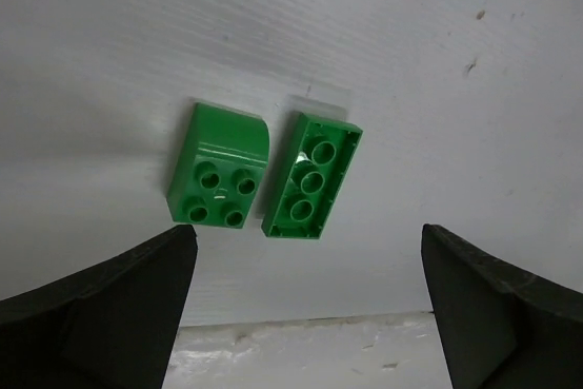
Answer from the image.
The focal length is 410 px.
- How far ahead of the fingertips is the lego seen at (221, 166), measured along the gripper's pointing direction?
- 30 millimeters
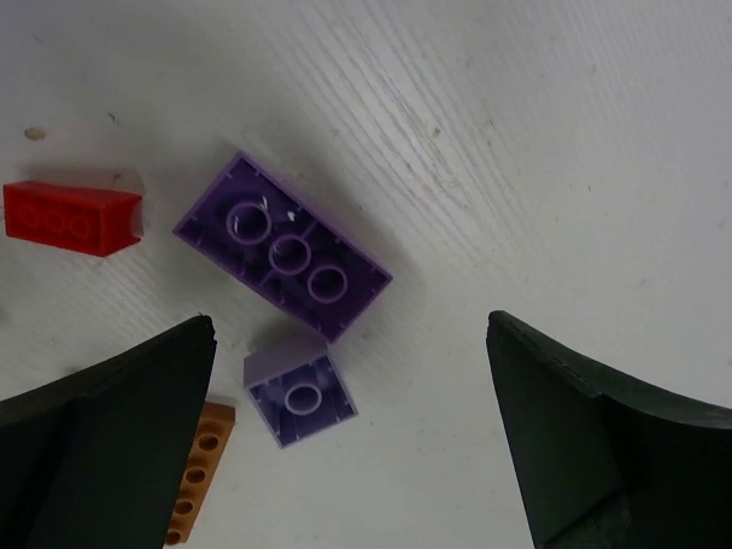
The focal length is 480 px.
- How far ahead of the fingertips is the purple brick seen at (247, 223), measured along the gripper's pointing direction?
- 22 millimeters
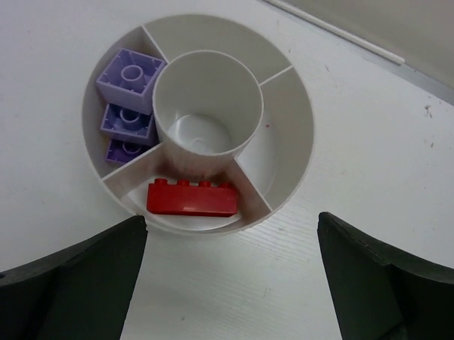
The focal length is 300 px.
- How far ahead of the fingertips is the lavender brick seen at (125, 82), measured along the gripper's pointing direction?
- 85 millimeters
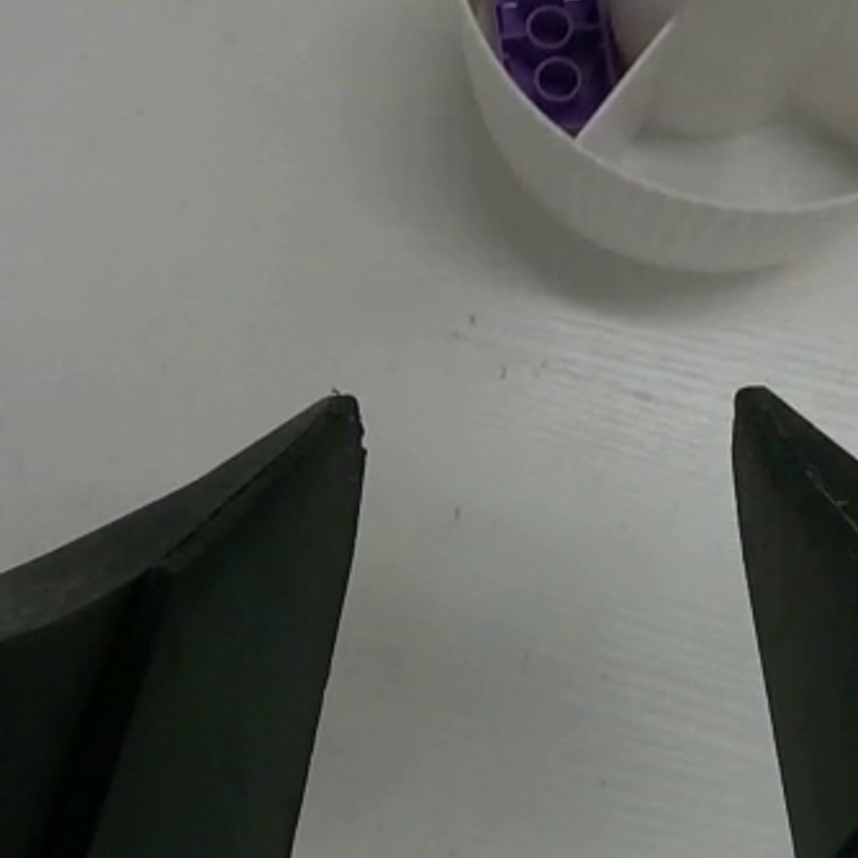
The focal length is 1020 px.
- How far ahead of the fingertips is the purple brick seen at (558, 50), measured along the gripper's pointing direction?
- 152 millimeters
